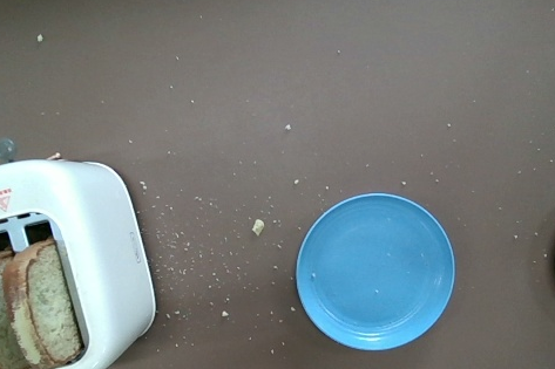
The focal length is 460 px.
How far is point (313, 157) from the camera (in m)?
0.576
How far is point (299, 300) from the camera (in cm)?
59.1
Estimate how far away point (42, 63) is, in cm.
56.7
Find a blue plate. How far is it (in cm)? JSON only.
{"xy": [377, 254], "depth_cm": 57.9}
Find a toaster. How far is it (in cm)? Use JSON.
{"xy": [19, 204], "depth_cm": 42.1}
